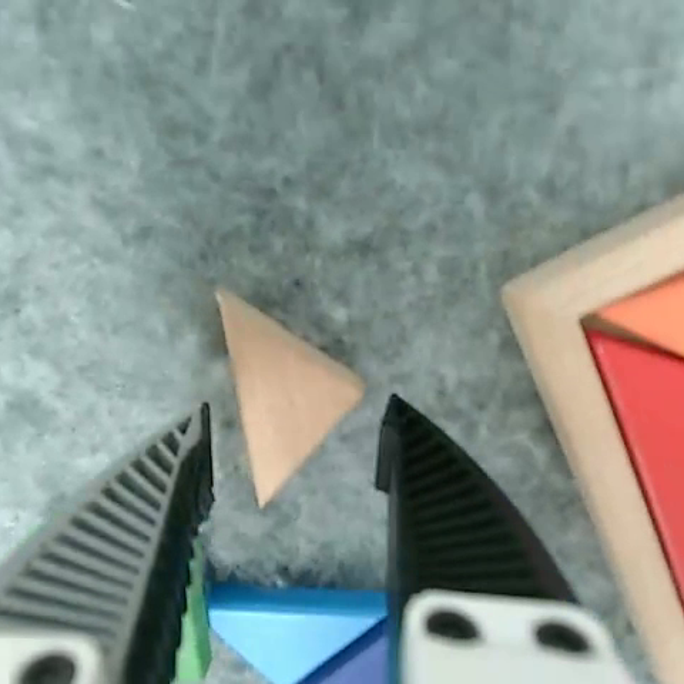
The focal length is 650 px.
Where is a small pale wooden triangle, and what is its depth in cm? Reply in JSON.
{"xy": [297, 392], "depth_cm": 12.1}
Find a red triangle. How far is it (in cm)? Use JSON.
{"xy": [676, 406], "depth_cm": 12.3}
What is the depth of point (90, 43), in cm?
10.8
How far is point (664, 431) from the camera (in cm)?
12.4
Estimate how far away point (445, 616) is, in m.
0.07
